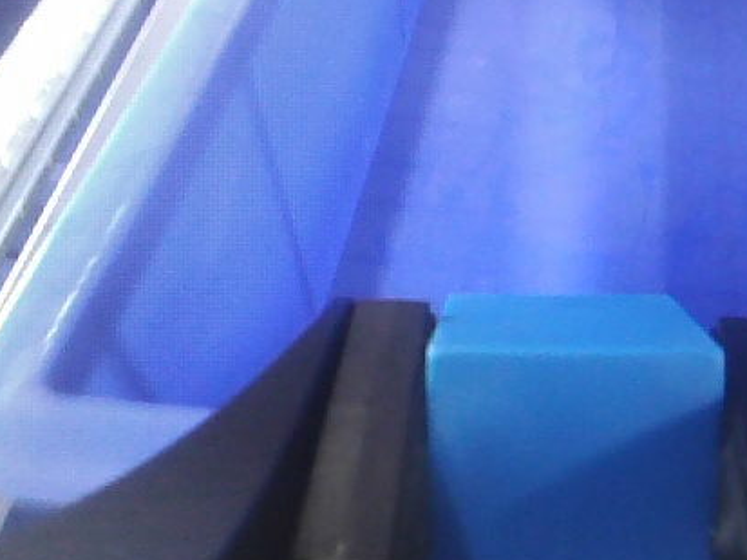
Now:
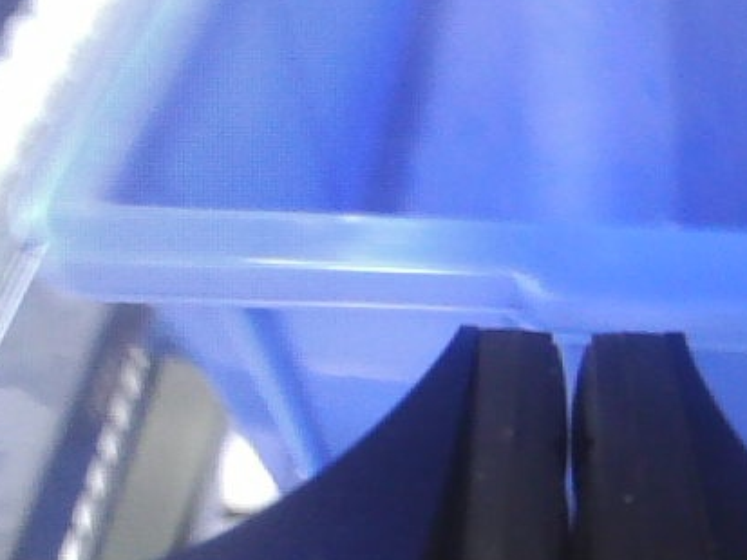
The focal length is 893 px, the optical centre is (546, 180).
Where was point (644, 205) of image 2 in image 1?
hidden
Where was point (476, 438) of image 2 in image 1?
on the gripper
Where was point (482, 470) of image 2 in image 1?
on the gripper
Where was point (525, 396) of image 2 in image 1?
on the gripper
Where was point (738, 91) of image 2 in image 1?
[734, 182]
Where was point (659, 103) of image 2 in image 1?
[651, 190]
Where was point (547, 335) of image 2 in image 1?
on the gripper
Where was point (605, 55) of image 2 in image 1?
[598, 130]
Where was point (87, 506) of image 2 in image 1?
out of view
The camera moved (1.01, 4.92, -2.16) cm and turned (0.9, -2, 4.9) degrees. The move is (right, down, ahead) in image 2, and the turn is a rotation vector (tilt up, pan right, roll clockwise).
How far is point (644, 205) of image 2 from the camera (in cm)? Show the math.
Same point in image 1: hidden, so can't triangulate
Depth by eye ≈ 43.6 cm
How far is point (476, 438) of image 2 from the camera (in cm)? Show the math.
Same point in image 1: it moves with the camera, so can't triangulate
Depth by eye ≈ 9.4 cm
